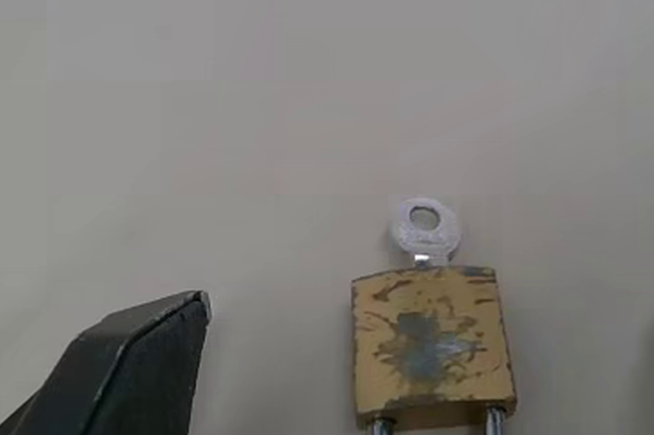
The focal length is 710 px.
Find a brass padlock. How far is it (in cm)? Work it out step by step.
Pixel: (430, 337)
Opposite edges: (355, 385), (508, 360)
Span in pixels = √((508 − 355)² + (385 − 360)²) = 155 px
True span ≈ 2.2 cm
Depth = focal length × true span / span in pixels = 710 × 2.2 / 155 = 10.1 cm
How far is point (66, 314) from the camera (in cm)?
11.7
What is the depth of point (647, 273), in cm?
11.5
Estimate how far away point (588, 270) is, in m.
0.117
